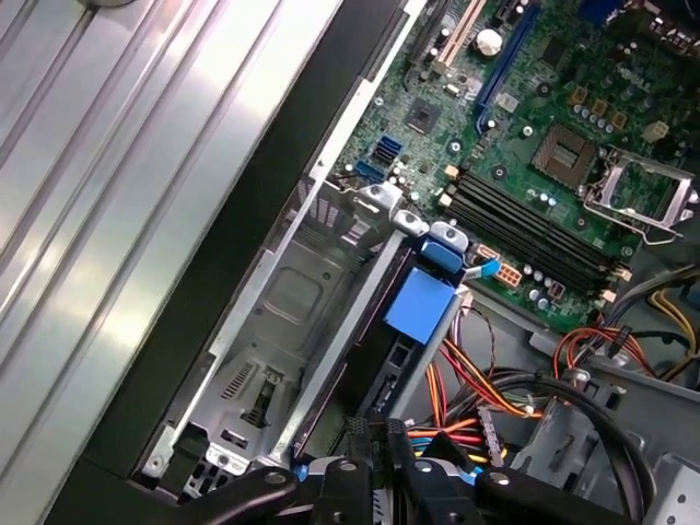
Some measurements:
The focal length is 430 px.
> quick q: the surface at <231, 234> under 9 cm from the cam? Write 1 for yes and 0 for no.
0
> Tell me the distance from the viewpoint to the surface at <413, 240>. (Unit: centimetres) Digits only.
18.7
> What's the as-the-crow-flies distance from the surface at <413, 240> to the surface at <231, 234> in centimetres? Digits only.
7.6
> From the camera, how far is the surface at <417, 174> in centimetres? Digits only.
33.0
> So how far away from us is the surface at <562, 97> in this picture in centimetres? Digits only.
34.1
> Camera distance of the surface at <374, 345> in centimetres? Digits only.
18.4
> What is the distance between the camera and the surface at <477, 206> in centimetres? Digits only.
33.0
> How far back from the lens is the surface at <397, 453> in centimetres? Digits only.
12.3
